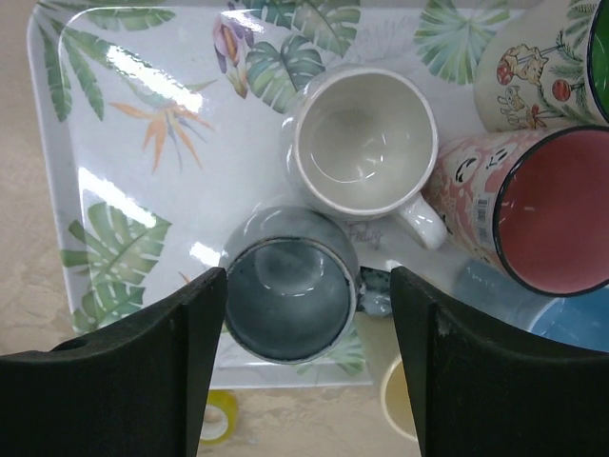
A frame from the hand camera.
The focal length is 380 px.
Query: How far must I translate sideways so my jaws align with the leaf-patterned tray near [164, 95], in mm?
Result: Left 106 mm
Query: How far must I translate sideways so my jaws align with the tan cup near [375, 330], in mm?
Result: Right 47 mm
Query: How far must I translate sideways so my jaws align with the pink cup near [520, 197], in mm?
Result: Right 154 mm
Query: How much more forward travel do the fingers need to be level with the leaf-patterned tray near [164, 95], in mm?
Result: 168 mm
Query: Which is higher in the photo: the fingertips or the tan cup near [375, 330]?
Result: The fingertips
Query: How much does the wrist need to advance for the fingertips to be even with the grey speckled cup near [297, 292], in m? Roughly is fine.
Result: 0.07 m
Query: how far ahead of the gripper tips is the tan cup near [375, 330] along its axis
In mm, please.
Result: 30 mm
